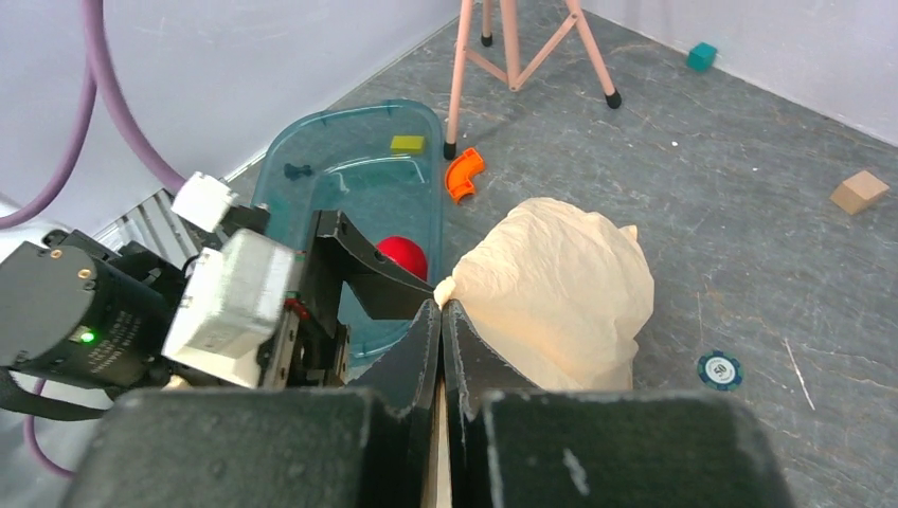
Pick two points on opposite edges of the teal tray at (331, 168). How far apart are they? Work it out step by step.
Actual size ≈ 25.0 cm
Opposite edges: (267, 154), (443, 197)
Size in the image = √((443 - 267)² + (197 - 154)²) = 181 px
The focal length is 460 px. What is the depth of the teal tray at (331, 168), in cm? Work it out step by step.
Distance = focal length · actual size / size in the image = 460 · 25.0 / 181 = 63.5 cm
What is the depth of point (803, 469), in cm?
40.1
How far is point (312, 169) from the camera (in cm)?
70.1
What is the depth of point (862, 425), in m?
0.41
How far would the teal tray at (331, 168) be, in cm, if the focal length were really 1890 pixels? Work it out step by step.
Distance = focal length · actual size / size in the image = 1890 · 25.0 / 181 = 261.0 cm
